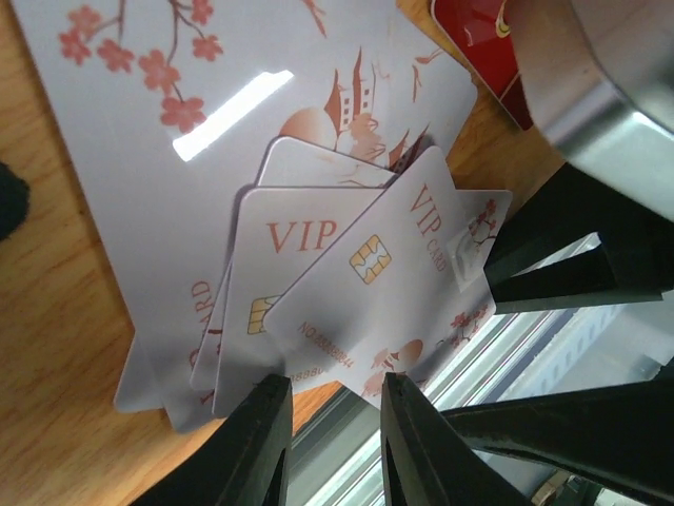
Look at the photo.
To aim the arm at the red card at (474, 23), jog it twenty-seven millimetres to the right and seventy-seven millimetres up.
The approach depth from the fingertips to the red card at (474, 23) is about twenty-two millimetres.
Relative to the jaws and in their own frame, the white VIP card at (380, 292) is eleven millimetres to the right, eighteen millimetres up and seventeen millimetres forward.
